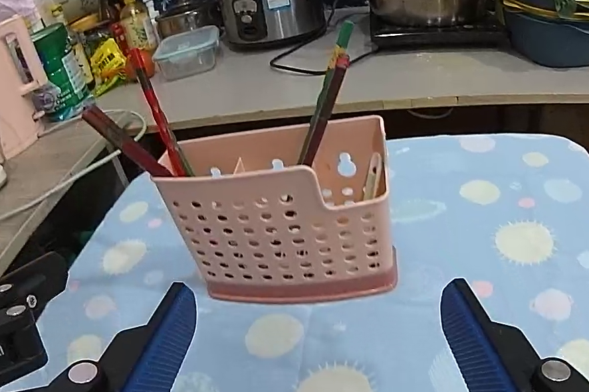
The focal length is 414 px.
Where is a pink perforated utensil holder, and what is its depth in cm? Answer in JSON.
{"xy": [291, 229], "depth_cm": 32.0}
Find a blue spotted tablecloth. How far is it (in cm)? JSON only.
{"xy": [400, 359], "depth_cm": 30.0}
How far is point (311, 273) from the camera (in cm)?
34.9
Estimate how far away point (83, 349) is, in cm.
34.7
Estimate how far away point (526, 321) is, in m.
0.30
